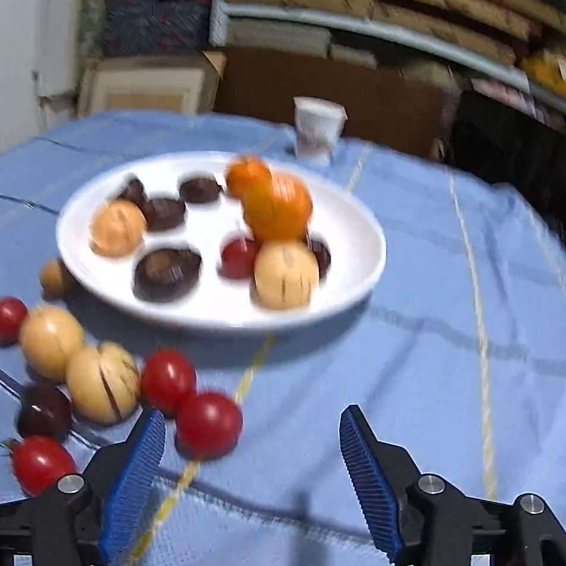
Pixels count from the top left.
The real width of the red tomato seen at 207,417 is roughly 3.0 cm.
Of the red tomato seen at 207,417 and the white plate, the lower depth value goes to the red tomato.
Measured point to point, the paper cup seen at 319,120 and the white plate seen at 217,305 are 34.6 cm apart.
